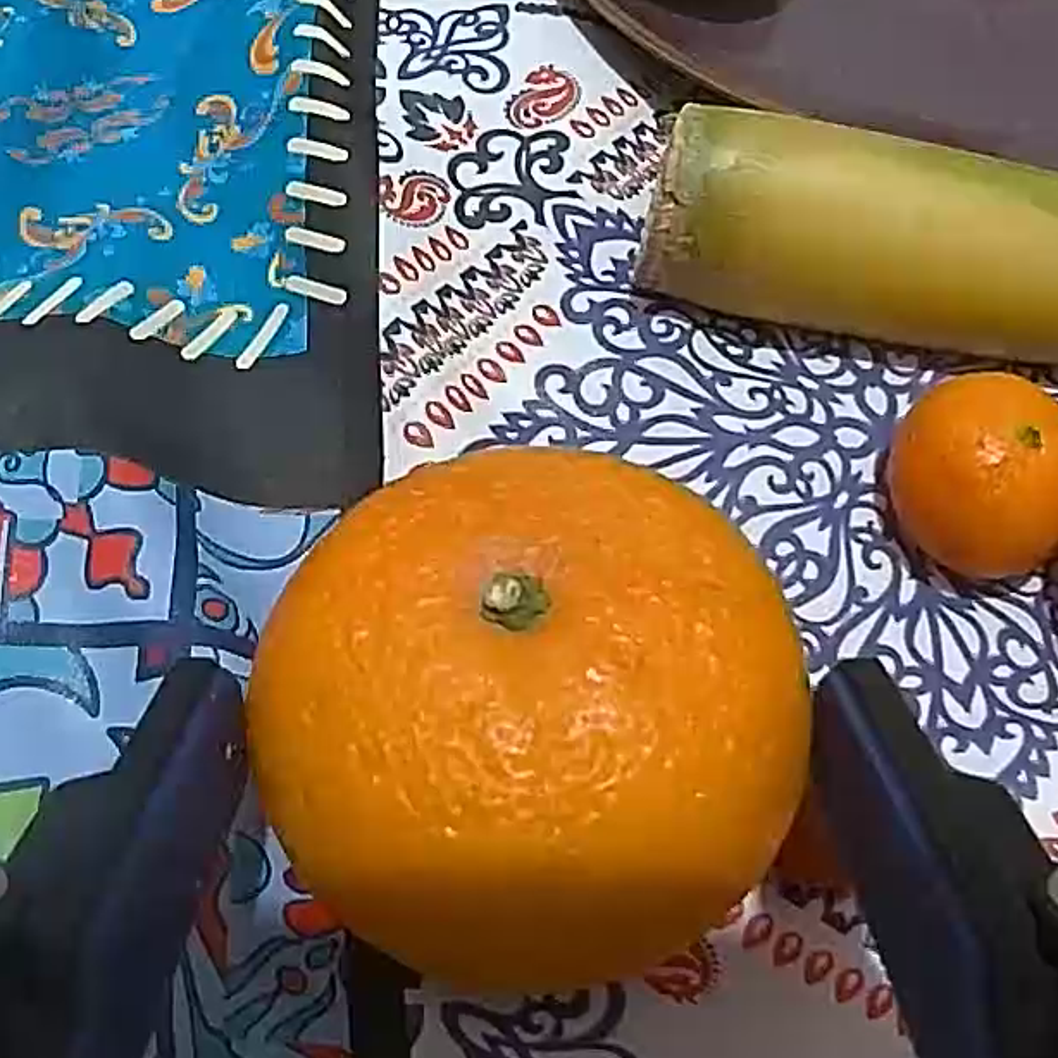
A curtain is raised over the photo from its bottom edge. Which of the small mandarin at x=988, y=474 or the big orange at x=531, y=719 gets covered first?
the big orange

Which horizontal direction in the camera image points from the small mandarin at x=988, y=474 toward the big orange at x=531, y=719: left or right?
left

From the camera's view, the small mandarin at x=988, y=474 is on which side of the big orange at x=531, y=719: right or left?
right

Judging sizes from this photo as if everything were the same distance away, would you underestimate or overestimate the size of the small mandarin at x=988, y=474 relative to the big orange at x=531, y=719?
underestimate

